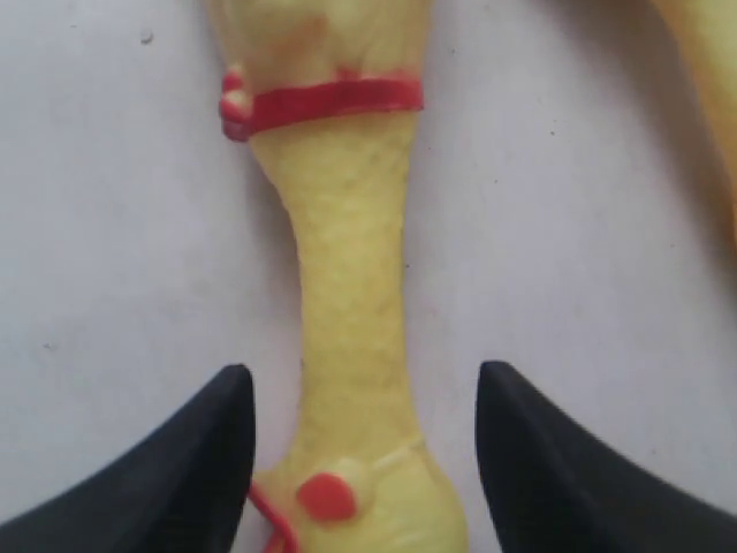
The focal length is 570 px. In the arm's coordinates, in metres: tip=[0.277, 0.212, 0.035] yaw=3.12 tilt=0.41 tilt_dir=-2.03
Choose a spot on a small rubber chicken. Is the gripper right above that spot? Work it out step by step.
Small rubber chicken: at (324, 80)
Going straight down, the gripper lands at: (352, 388)
Gap right in the picture ≈ -0.010 m
Gap up in the picture ≈ 0.067 m
Picture right, in the arm's axes = (cos(yaw), sin(yaw)) = (cos(3.12), sin(3.12)) = (-1.000, 0.022)
Picture up, in the arm's axes = (-sin(yaw), cos(yaw)) = (-0.022, -1.000)
Move = gap right × picture right + gap up × picture up = -0.010 × (-1.000, 0.022) + 0.067 × (-0.022, -1.000) = (0.009, -0.067) m
Goal = tip + move = (0.277, 0.212) + (0.009, -0.067) = (0.286, 0.145) m
Length of the move = √(0.009² + (-0.067)²) = 0.068 m
Lined up (within 0.02 m)? 0.068 ≥ 0.02, so no
